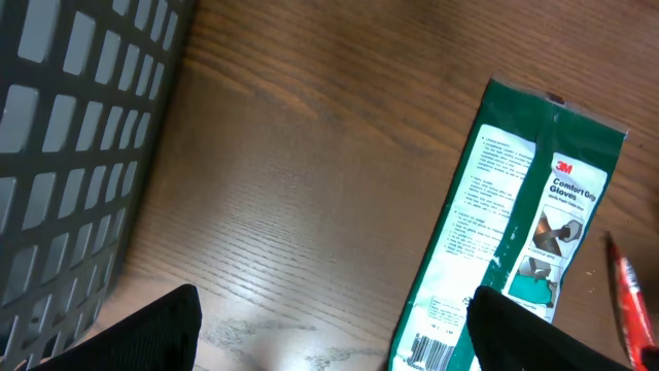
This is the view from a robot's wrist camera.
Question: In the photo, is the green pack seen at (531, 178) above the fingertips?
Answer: Yes.

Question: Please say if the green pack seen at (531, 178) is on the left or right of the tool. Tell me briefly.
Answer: Right.

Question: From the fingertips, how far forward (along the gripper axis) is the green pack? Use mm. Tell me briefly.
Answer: Close to 193 mm.

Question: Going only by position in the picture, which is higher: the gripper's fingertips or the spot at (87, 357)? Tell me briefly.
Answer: The gripper's fingertips are higher in the picture.

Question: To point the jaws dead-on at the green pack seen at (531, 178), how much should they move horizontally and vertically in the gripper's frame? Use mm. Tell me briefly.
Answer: Move the gripper 174 mm right and 50 mm down.

